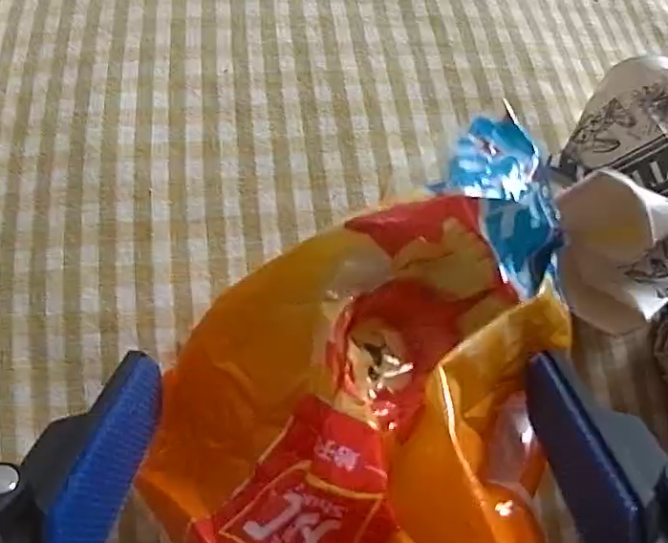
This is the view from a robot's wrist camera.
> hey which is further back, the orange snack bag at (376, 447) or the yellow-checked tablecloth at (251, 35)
the yellow-checked tablecloth
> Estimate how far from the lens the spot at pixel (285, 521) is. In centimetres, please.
9.5 cm
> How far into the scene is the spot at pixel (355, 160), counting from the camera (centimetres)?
17.4 cm
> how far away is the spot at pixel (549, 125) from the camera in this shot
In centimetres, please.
18.9 cm
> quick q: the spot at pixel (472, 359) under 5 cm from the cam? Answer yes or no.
no
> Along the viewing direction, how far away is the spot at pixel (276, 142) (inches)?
6.7 in
